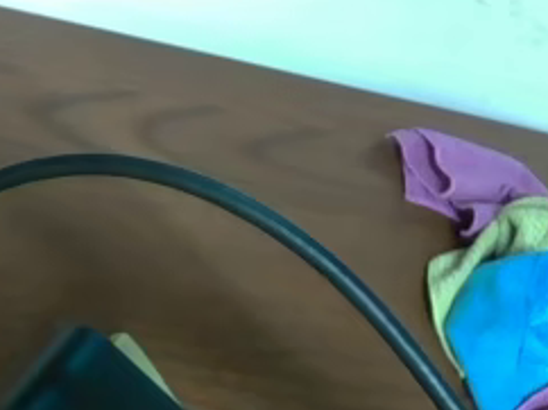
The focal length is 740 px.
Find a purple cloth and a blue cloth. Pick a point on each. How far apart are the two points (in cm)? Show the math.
Purple cloth: at (467, 180), depth ≈ 74.1 cm
Blue cloth: at (512, 347), depth ≈ 65.0 cm
Difference in the image plane ≈ 15.7 cm
Depth difference = 74.1 − 65.0 = 9.1 cm
Distance = √(difference in the image plane² + depth difference²) = √(15.7² + 9.1²) = 18.1 cm
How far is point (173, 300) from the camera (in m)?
0.575
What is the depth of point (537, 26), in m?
0.758
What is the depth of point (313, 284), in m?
0.644
